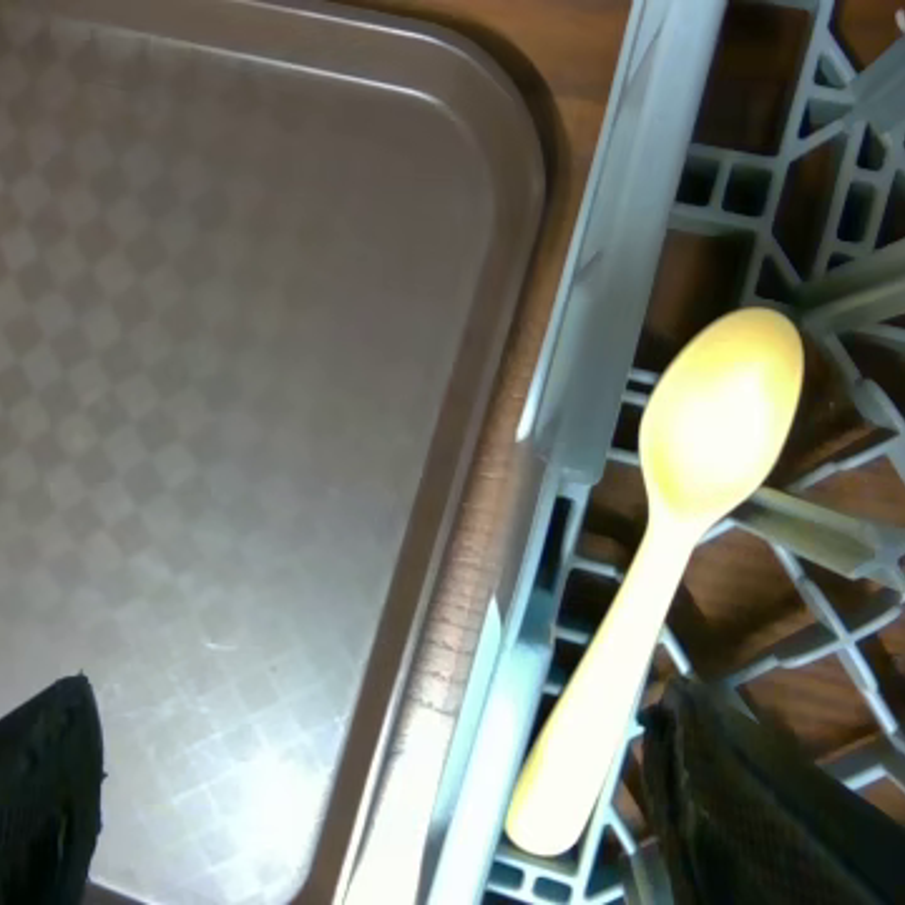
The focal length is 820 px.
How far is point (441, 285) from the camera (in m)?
0.240
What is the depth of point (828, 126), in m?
0.206
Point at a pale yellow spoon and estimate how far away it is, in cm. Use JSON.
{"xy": [720, 411], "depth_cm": 18.8}
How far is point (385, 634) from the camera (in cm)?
24.7
